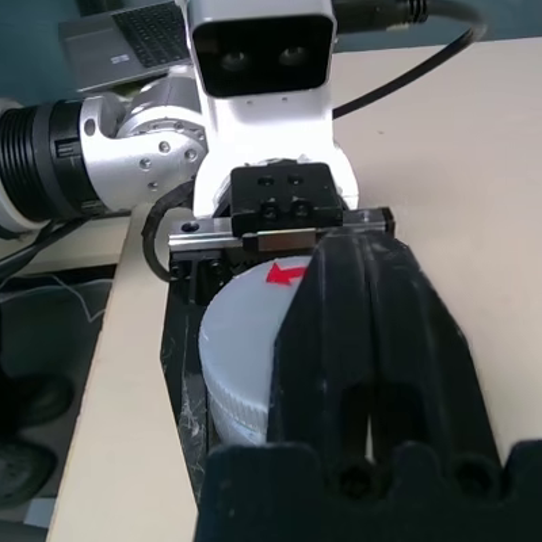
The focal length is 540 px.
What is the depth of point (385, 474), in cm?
6.3
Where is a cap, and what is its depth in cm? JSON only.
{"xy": [241, 346], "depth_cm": 11.9}
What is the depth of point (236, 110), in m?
0.21
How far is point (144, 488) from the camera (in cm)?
27.1
